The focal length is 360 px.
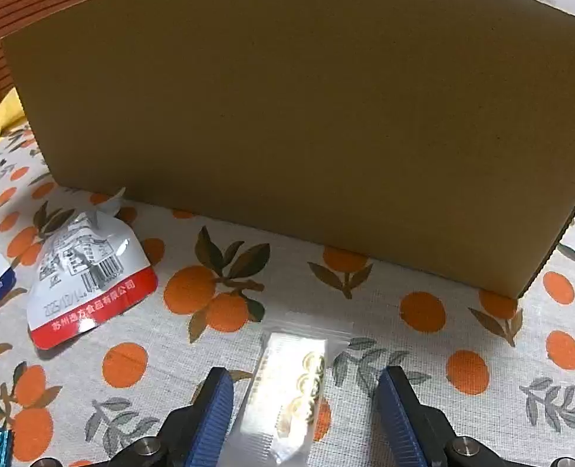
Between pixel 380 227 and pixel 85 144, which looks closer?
pixel 380 227

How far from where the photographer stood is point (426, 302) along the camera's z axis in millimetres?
143

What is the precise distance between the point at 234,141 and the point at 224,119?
1.1cm

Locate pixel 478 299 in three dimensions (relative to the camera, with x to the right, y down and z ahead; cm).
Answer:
(8.4, 2.7, 14.3)

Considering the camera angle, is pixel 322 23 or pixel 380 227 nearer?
pixel 322 23

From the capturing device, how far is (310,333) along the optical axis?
5.32 inches

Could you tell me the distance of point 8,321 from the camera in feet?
0.471

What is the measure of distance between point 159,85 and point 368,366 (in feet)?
0.456

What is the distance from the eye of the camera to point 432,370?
120 millimetres

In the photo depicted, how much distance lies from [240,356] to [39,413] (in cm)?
9.1

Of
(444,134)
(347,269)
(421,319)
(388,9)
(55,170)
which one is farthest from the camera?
(55,170)

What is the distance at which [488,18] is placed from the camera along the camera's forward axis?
0.076 meters

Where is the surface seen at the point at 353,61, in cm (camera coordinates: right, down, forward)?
(2.0, -5.4, 10.3)

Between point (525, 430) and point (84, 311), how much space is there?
18.7 cm

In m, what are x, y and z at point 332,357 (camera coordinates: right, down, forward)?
(0.016, 0.045, 0.127)

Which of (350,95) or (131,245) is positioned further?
(131,245)

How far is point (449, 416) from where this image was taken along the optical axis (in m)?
0.106

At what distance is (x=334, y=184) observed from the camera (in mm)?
141

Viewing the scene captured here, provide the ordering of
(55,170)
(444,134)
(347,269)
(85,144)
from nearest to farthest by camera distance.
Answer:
(444,134)
(347,269)
(85,144)
(55,170)

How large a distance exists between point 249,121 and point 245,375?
0.311 feet

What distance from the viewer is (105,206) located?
0.178 metres

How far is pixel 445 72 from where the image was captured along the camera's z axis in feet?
0.305

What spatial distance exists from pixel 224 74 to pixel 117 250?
89 millimetres
